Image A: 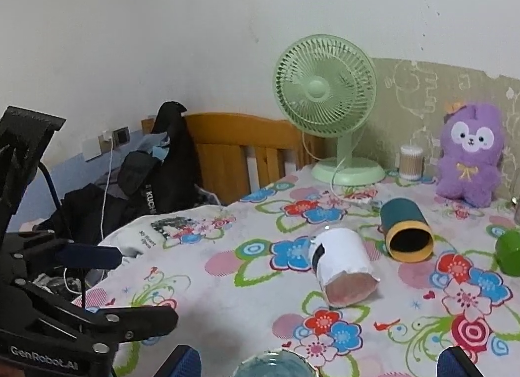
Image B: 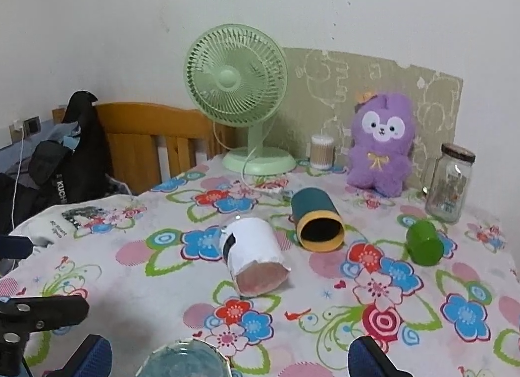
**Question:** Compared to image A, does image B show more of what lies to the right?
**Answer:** yes

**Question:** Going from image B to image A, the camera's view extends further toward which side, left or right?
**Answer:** left

